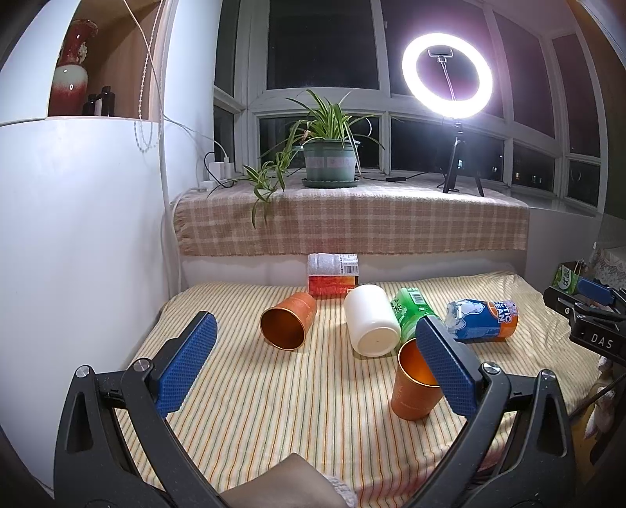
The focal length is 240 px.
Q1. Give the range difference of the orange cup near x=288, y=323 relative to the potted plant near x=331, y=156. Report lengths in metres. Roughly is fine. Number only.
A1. -0.16

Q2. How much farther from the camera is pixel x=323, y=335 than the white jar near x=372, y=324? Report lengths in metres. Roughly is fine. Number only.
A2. 0.07

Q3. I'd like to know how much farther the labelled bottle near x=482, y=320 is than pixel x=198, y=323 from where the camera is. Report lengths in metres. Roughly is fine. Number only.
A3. 0.21

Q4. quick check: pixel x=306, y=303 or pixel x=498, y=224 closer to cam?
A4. pixel x=306, y=303

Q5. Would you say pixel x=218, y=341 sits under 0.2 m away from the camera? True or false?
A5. false

